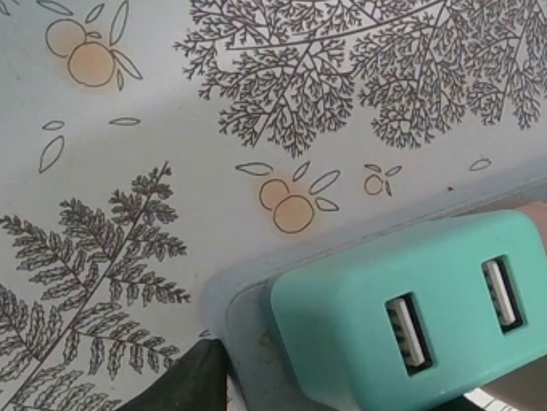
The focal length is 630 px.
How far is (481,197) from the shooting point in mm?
183

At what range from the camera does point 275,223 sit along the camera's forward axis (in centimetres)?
16.5

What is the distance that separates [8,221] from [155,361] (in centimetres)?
4.7

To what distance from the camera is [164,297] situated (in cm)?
15.6

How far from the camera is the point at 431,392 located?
95 millimetres

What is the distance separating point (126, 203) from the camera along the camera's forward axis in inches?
6.00

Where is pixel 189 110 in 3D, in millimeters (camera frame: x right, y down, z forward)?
(-20, -22, 156)

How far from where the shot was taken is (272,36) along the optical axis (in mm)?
163

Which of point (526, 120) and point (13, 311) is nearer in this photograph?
point (13, 311)

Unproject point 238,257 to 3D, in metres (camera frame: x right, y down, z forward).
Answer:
(-0.009, 0.013, 0.162)

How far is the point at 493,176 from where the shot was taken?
0.19m

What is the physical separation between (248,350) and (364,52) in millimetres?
85

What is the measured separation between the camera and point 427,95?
178 mm

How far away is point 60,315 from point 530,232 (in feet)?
0.34

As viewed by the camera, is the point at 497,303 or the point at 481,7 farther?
the point at 481,7

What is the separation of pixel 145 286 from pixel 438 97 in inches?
3.76

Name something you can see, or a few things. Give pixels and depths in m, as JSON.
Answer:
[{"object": "teal plug", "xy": [415, 313], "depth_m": 0.096}, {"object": "strip", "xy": [254, 392], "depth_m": 0.134}]

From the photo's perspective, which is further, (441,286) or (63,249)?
(63,249)
